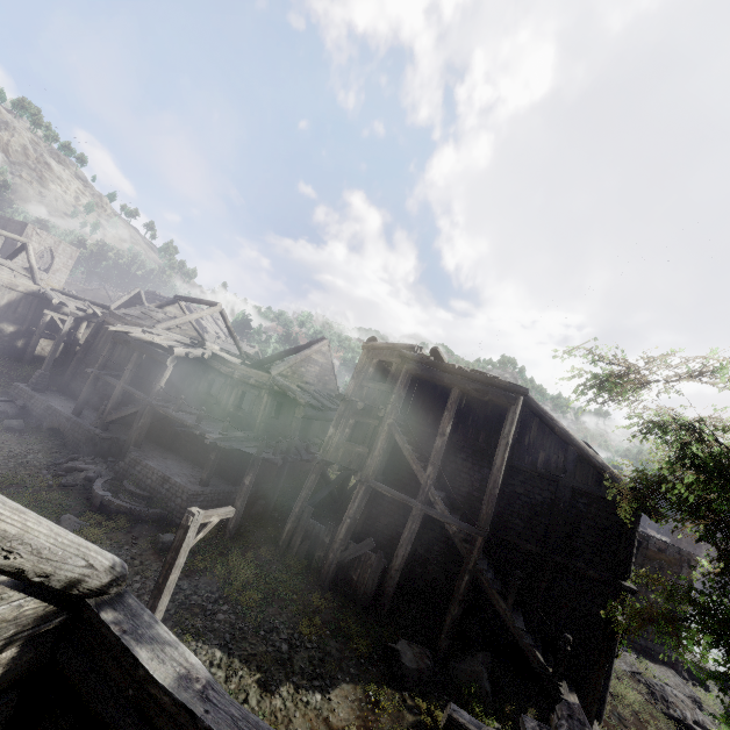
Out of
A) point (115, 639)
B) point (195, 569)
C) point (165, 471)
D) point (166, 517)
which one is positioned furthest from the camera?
point (165, 471)

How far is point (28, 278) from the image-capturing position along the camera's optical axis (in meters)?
27.8

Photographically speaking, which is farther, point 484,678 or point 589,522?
point 589,522

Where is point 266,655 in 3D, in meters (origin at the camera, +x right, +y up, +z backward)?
(-2.81, -8.37, -10.72)

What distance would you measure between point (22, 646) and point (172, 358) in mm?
17146

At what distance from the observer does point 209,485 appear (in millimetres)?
16860

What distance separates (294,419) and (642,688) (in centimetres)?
1996

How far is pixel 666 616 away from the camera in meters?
8.10

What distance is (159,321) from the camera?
24062 millimetres

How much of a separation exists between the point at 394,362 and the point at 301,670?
1086 centimetres

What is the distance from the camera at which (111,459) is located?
714 inches

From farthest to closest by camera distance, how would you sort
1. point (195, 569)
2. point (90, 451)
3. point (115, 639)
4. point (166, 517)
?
point (90, 451)
point (166, 517)
point (195, 569)
point (115, 639)

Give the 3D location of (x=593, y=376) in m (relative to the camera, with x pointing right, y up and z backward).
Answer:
(4.91, -0.25, -7.94)

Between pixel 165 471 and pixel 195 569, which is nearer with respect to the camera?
pixel 195 569

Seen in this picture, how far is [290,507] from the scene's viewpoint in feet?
60.1

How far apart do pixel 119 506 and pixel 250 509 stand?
5.35 metres

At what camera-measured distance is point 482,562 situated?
13736 mm

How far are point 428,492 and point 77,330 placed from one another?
29.2 m

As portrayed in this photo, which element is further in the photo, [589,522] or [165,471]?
[165,471]

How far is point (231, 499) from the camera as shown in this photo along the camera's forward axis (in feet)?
57.0

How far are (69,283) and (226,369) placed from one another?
70.4m

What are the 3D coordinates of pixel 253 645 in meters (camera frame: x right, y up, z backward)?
(-3.23, -8.22, -10.89)

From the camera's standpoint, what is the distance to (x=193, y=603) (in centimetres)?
1168
